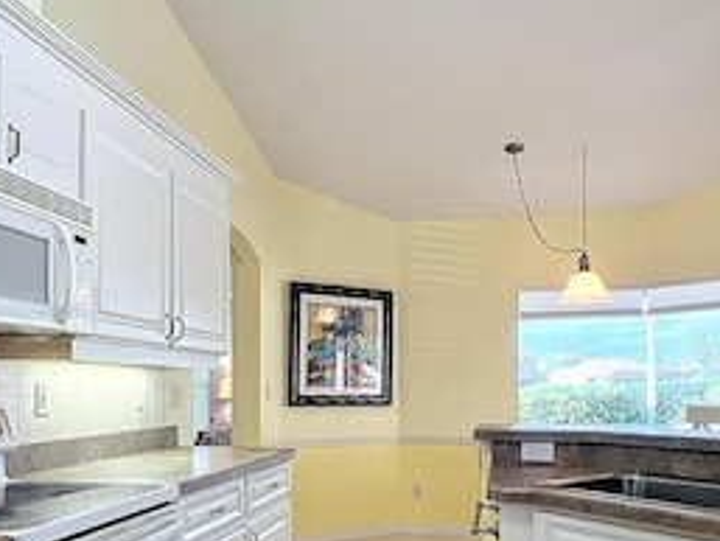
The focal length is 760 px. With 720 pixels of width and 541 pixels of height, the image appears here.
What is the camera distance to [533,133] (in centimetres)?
508

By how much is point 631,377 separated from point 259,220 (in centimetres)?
317

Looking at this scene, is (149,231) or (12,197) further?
(149,231)

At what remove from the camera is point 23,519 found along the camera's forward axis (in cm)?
166

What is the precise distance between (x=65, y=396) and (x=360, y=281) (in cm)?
358

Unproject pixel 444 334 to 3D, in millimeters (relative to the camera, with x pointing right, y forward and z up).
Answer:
(714, 6373, -587)

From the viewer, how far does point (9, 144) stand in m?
2.17

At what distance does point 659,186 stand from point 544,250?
1.01 metres

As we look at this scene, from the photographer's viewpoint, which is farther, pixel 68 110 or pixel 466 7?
pixel 466 7

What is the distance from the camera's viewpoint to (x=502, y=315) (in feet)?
20.7

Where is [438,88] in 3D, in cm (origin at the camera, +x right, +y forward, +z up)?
(47, 470, 102)

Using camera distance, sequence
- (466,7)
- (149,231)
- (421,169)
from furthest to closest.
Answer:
(421,169)
(466,7)
(149,231)

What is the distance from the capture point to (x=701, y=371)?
5.61m

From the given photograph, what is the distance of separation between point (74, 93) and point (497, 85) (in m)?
2.74

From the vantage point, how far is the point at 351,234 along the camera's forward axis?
6264 mm

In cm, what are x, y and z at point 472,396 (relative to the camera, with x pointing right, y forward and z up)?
(94, 621, -109)

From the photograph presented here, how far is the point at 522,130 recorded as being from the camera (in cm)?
506

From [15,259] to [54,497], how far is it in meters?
0.66

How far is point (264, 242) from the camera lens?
5372mm

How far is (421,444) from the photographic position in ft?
20.4

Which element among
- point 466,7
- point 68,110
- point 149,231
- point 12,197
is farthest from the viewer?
point 466,7

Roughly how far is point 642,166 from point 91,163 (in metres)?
4.02

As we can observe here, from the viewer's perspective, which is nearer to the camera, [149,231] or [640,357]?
[149,231]
